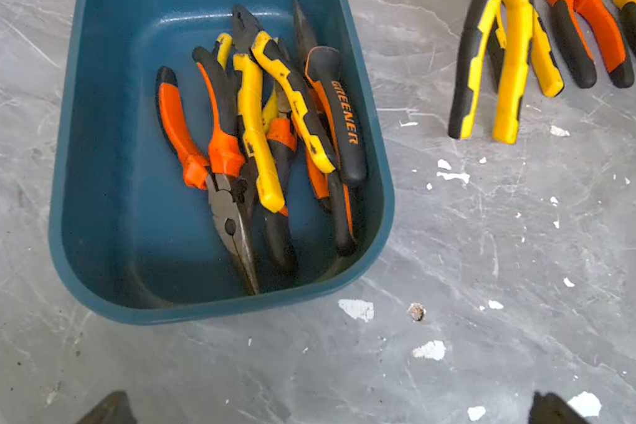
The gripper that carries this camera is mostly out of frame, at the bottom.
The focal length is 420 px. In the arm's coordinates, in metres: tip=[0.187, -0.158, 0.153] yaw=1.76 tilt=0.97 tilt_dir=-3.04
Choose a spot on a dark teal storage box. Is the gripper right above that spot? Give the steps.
Dark teal storage box: at (146, 43)
Going straight down, the gripper lands at: (292, 418)
Offset right in the picture ≈ -0.118 m
Offset up in the picture ≈ 0.233 m
Picture right, in the arm's axes = (cos(yaw), sin(yaw)) = (cos(1.76), sin(1.76)) = (-0.188, 0.982)
Picture up, in the arm's axes = (-sin(yaw), cos(yaw)) = (-0.982, -0.188)
Move = offset right × picture right + offset up × picture up = -0.118 × (-0.188, 0.982) + 0.233 × (-0.982, -0.188) = (-0.207, -0.160) m
New position = tip + move = (0.187, -0.158) + (-0.207, -0.160) = (-0.020, -0.318) m
Length of the move = √((-0.207)² + (-0.160)²) = 0.262 m
Lined up (within 0.02 m)? 0.262 ≥ 0.02, so no
